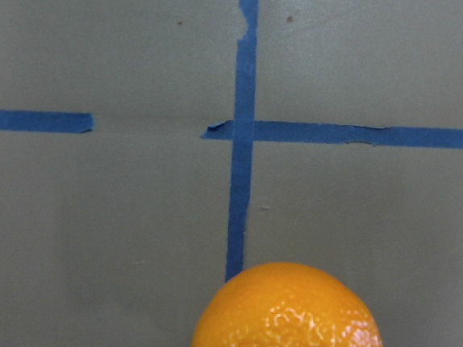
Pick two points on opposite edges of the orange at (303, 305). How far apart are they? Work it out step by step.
True span ~ 5.9 cm
Endpoints: (208, 305), (364, 305)
Span in the image = 364 - 208 = 156 px
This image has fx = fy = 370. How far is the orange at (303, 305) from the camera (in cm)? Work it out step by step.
Depth = focal length * true span / span in the image = 370 * 5.9 / 156 = 14.0 cm
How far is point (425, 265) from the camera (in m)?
0.18
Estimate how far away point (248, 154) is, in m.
0.18
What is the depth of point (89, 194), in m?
0.18
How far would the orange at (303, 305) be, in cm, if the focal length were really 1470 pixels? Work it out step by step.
Depth = focal length * true span / span in the image = 1470 * 5.9 / 156 = 55.6 cm
